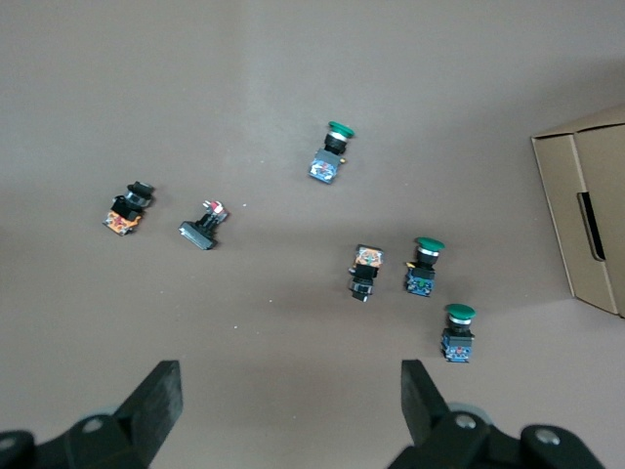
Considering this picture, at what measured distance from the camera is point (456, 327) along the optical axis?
20.98 inches

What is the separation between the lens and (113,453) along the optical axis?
3.39 inches

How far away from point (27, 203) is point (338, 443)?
1.941 ft

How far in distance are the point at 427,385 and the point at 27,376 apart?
693mm

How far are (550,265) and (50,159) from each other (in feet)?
2.41

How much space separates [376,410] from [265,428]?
17.7cm

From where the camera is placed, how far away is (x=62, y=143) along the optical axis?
533 millimetres

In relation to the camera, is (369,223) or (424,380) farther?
(369,223)

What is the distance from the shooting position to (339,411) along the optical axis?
0.58m

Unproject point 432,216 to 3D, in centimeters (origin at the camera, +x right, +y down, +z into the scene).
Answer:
(16.6, -2.8, 53.5)

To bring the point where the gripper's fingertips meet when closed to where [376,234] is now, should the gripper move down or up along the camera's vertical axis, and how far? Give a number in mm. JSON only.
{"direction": "up", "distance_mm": 63}

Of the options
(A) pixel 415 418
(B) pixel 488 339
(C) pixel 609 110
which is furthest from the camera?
(B) pixel 488 339

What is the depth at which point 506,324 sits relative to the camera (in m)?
0.56

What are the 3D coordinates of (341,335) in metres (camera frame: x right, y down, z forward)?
(0.039, 0.149, 0.564)

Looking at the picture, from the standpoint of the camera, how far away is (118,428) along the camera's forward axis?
104 millimetres

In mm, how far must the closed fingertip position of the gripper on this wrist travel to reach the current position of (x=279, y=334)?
414

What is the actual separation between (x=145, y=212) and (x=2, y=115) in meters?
0.24

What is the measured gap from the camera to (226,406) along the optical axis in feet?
1.92

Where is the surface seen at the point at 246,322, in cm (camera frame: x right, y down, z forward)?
(-10.3, 13.0, 56.5)

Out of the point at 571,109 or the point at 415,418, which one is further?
the point at 571,109

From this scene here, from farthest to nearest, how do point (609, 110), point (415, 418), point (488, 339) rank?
point (488, 339) → point (609, 110) → point (415, 418)

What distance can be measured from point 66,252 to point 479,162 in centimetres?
61.0

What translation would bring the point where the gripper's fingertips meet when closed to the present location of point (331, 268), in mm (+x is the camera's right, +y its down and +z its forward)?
(35, -13, 386)

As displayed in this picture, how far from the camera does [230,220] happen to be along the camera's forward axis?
0.54m

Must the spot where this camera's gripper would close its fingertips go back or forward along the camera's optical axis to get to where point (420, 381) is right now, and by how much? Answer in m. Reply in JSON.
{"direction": "back", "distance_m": 0.037}

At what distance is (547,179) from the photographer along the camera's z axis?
0.51 metres

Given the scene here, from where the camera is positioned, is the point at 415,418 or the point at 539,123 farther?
the point at 539,123
